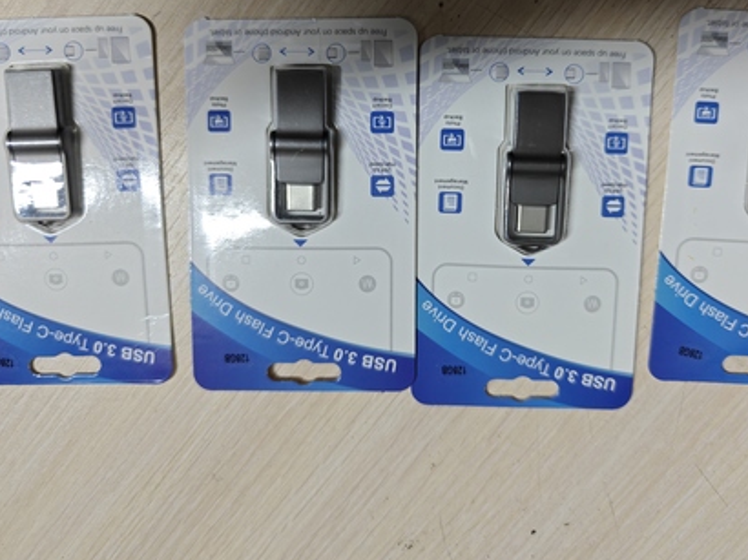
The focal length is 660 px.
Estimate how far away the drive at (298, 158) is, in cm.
19.2
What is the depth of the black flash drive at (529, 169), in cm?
19.2
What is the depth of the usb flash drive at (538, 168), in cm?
19.2
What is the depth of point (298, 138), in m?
0.189
